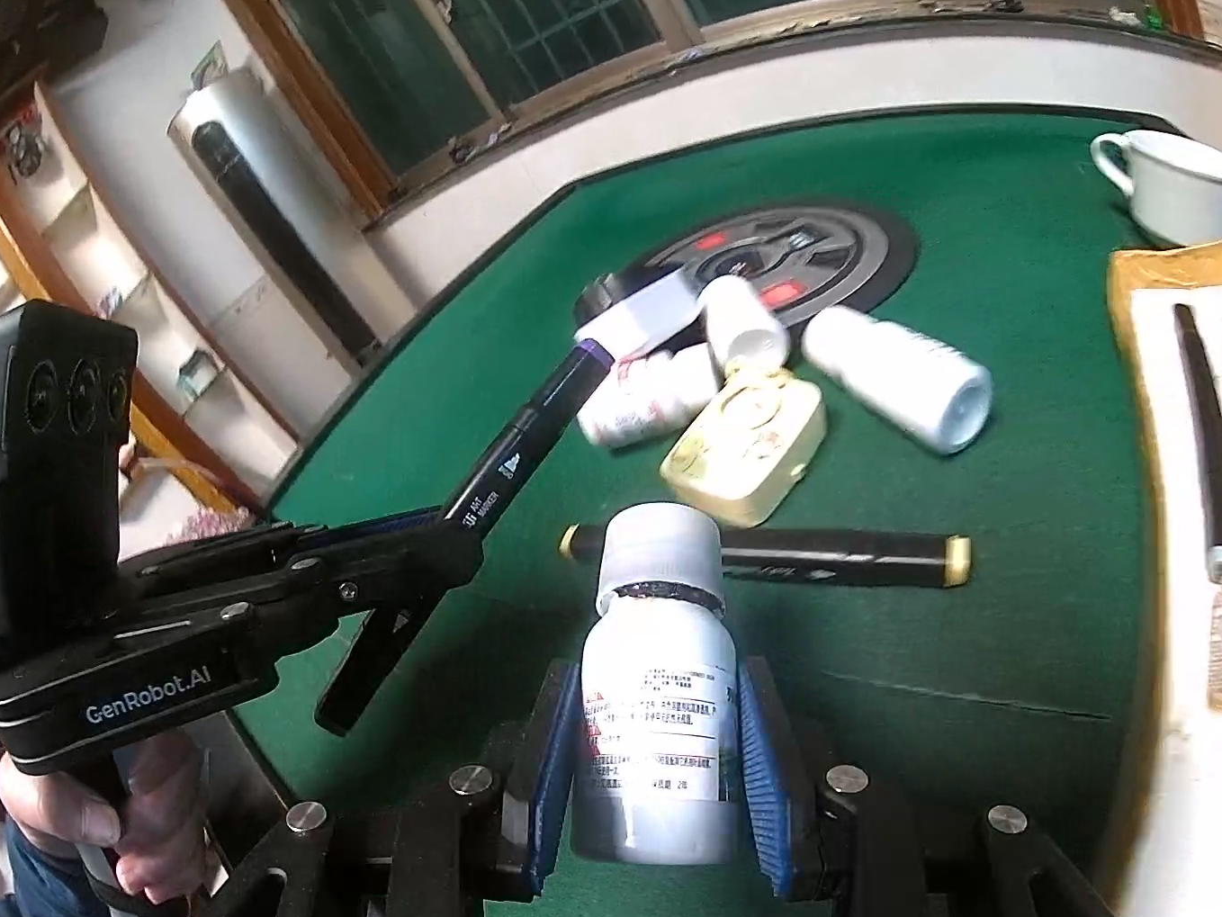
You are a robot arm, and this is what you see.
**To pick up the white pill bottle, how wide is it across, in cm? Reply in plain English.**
Something like 3.2 centimeters.

